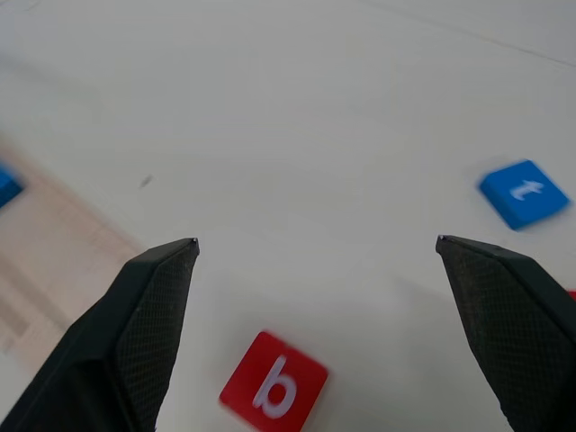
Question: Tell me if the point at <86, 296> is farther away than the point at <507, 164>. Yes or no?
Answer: No

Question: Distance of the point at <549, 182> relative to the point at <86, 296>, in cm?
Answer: ~23.0 cm

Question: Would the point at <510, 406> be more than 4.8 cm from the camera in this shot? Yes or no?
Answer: Yes

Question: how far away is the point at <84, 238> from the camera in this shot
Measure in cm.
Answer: ~17.5 cm

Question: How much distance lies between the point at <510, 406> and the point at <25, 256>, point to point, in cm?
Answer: ~19.8 cm

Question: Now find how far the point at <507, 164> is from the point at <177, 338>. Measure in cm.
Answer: ~19.8 cm

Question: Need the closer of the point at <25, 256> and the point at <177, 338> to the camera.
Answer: The point at <177, 338>

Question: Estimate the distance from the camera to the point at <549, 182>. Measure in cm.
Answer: ~17.6 cm

